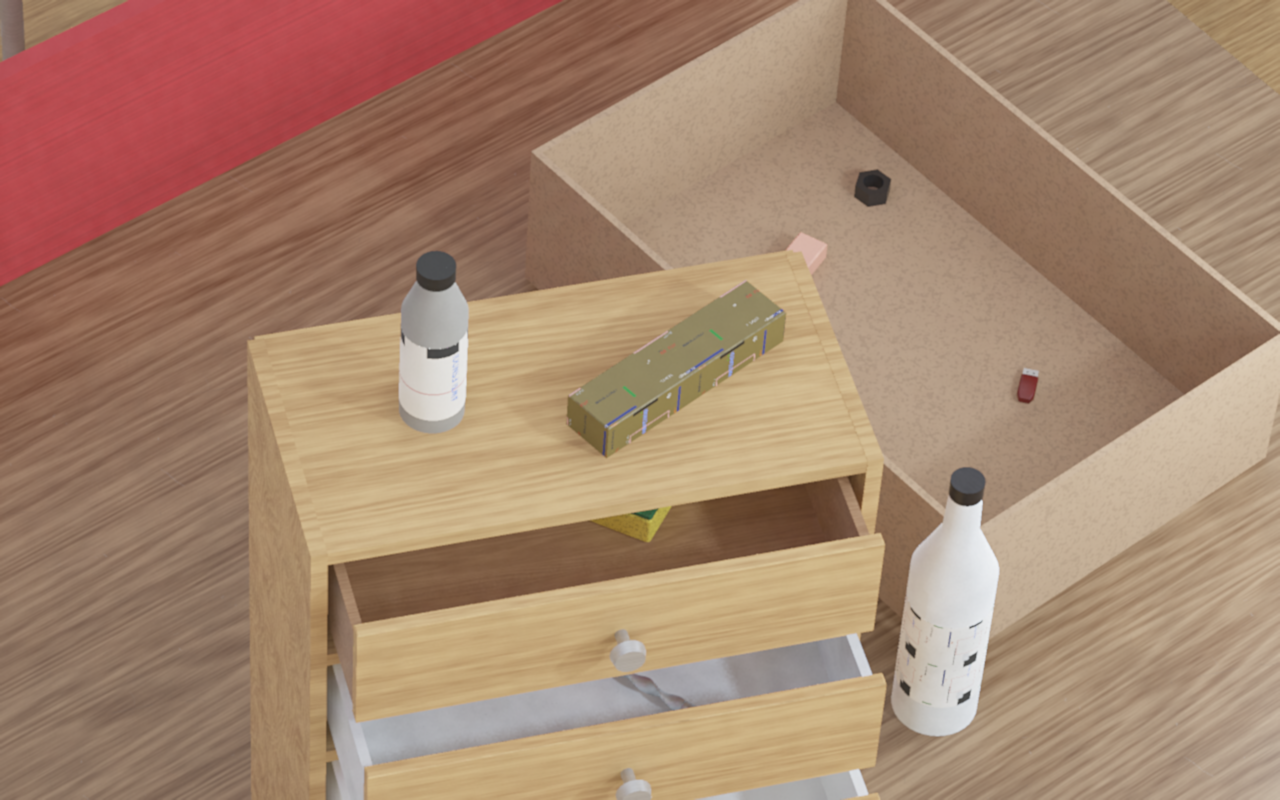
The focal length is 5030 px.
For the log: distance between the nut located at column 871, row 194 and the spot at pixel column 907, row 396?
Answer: about 0.25m
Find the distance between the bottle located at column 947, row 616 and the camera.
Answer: about 4.32m
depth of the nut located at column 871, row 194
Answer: about 4.86m
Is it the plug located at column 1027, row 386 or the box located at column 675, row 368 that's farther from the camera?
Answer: the plug
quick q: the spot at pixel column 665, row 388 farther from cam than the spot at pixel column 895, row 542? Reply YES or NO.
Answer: NO
